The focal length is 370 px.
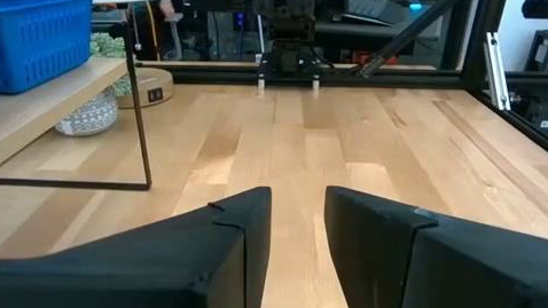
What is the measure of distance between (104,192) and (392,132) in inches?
17.95

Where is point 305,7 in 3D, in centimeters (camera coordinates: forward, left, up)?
(57.2, -4.9, 23.0)

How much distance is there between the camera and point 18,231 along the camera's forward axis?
0.382 meters

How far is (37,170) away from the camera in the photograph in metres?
0.495

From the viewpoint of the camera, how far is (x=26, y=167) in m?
0.498

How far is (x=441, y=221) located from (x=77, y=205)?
0.443m

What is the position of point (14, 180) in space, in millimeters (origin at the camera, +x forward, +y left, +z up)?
(470, 336, -34)

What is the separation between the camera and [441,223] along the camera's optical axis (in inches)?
2.65

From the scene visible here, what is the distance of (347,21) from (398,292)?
1.243m

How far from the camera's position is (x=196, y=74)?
0.852 m

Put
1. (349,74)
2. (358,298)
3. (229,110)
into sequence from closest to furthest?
(358,298) → (229,110) → (349,74)

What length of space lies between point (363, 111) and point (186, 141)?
0.351 meters

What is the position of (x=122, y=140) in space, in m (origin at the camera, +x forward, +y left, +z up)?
(0.582, 0.241, 0.022)

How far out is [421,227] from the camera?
0.064 meters

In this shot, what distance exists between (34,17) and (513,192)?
54.2cm

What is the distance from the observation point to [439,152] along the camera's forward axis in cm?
57.0

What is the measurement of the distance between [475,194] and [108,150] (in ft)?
1.666

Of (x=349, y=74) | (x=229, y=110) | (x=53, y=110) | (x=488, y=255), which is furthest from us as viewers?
(x=349, y=74)

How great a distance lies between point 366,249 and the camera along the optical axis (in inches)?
3.29

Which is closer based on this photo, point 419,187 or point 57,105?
point 57,105

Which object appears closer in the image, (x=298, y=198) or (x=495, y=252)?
(x=495, y=252)

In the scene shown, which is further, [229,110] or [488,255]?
[229,110]

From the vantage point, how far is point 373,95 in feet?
2.689
